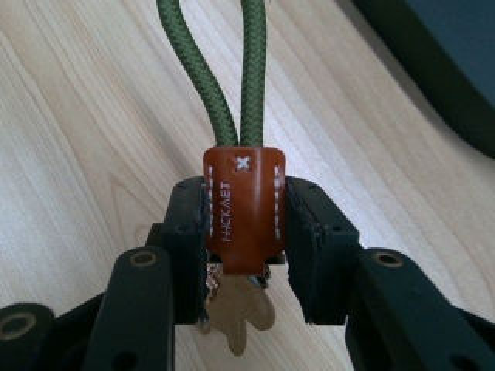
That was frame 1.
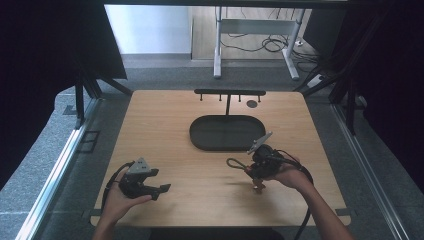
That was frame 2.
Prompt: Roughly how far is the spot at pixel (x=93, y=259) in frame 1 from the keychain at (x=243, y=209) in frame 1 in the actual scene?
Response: About 11.4 cm, straight-line.

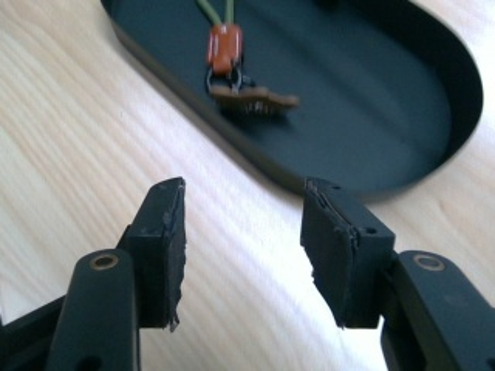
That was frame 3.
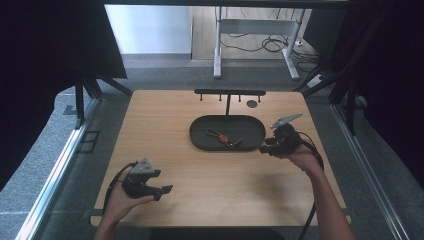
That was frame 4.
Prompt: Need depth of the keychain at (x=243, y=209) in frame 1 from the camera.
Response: 9.5 cm from the camera.

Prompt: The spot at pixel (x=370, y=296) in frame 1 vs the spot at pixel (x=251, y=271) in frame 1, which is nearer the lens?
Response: Closer: the spot at pixel (x=370, y=296) in frame 1

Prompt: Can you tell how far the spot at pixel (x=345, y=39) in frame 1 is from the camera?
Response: It's roughly 19.2 cm from the lens.

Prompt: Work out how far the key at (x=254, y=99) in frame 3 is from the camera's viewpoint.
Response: Depth: 22.2 cm.

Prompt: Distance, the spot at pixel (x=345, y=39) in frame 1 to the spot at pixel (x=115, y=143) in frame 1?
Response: Approximately 14.0 cm.

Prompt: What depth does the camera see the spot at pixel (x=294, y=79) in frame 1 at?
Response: 18.7 cm, roughly.

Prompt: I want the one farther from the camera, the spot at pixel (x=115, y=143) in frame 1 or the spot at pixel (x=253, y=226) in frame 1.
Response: That's the spot at pixel (x=115, y=143) in frame 1.

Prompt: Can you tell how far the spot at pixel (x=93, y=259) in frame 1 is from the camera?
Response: Around 17.0 cm.

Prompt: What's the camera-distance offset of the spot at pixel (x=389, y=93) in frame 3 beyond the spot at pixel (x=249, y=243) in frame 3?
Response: 3.8 cm farther.

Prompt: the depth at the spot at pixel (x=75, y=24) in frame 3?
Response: It's roughly 26.8 cm from the lens.

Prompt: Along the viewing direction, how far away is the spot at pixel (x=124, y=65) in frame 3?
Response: 25.3 cm or so.

